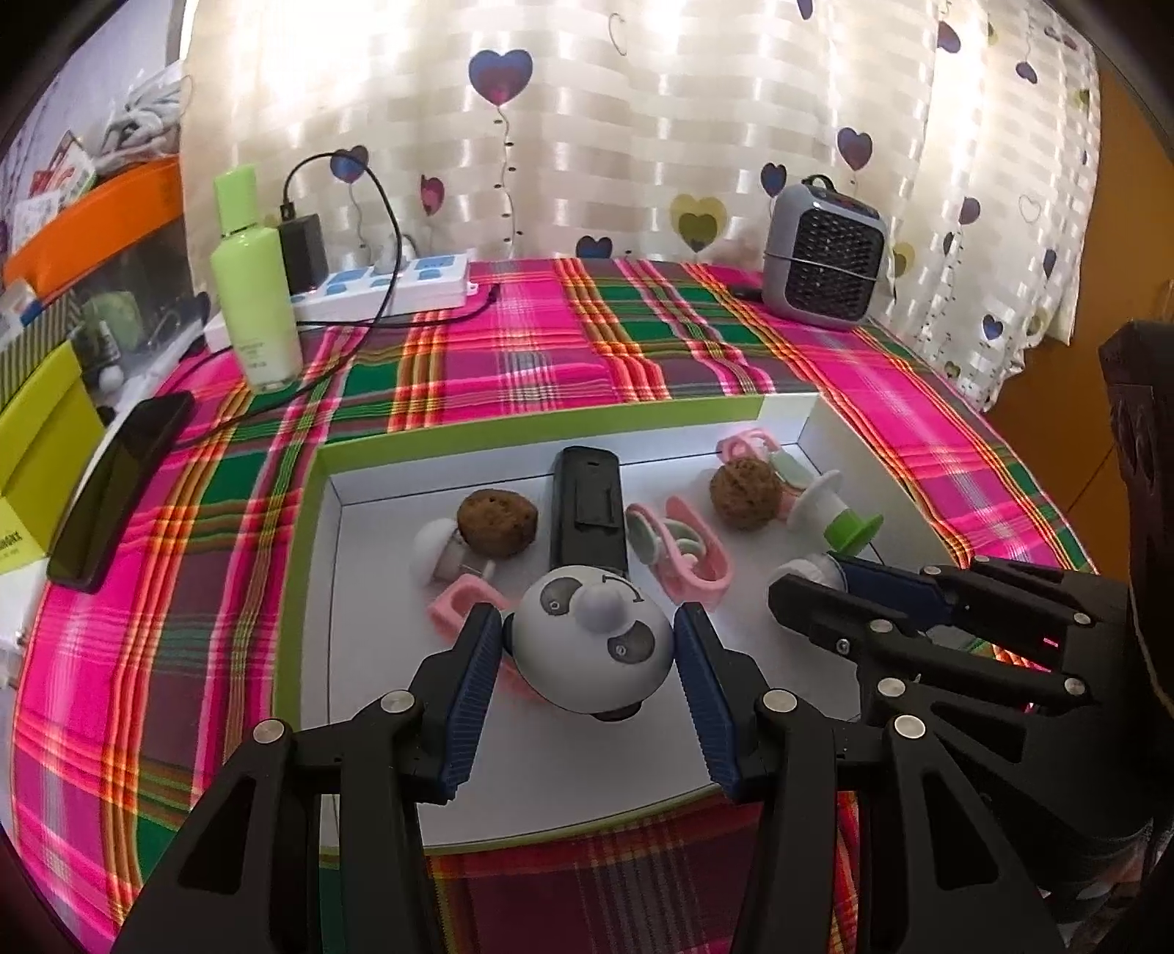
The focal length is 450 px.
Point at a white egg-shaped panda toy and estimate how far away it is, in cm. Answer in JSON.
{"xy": [588, 641], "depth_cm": 10.9}
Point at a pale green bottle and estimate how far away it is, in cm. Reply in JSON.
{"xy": [246, 260], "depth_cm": 18.2}
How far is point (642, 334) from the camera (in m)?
0.315
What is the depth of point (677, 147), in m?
0.389
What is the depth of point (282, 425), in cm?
22.3
